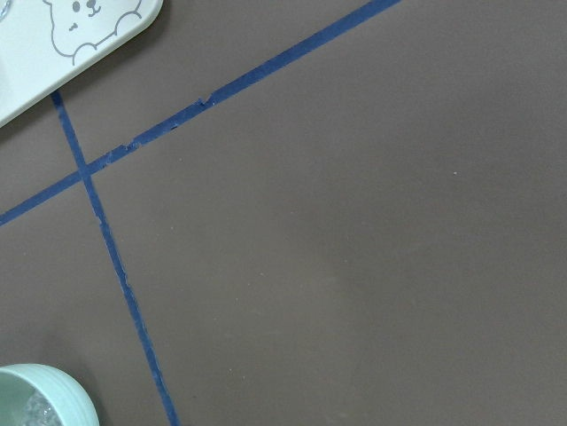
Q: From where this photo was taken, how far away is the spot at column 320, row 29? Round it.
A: Approximately 29 centimeters
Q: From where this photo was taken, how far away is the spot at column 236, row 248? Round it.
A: Approximately 32 centimeters
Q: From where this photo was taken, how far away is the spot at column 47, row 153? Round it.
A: Approximately 38 centimeters
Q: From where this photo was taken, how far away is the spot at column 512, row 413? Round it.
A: Approximately 27 centimeters
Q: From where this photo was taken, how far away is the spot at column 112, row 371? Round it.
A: Approximately 37 centimeters
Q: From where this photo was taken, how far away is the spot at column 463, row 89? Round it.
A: Approximately 27 centimeters
